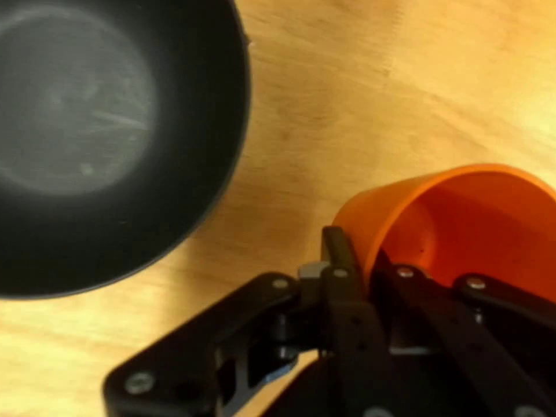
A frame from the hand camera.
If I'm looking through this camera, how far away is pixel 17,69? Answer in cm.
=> Close to 22.0 cm.
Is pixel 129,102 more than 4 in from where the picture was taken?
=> Yes.
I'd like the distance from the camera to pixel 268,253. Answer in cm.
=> About 26.1 cm.
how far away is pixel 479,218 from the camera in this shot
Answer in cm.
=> Its depth is about 19.2 cm.
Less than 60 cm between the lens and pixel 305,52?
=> Yes.
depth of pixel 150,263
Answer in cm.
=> Roughly 18.2 cm.
